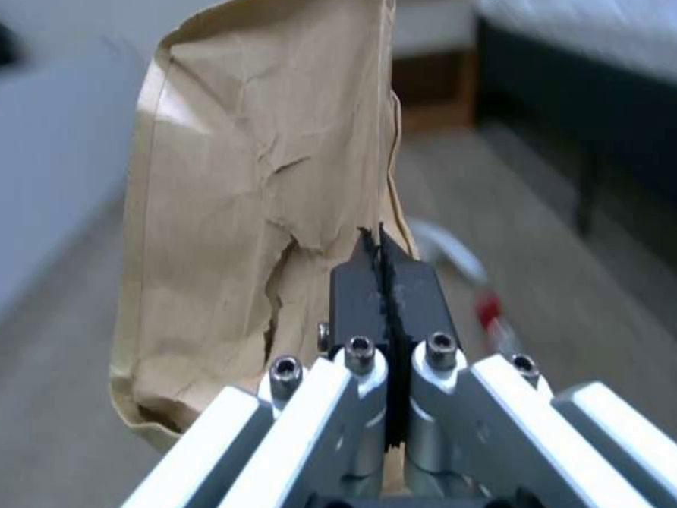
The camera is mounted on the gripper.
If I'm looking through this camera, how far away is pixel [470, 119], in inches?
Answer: around 63.0 inches
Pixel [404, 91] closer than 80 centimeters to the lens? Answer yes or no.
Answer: no
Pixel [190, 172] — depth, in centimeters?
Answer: around 18.9 centimeters
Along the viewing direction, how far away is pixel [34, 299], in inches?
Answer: around 41.3 inches
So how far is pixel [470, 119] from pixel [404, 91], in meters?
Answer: around 0.310 meters
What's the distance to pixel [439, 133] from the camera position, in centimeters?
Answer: around 162.4 centimeters
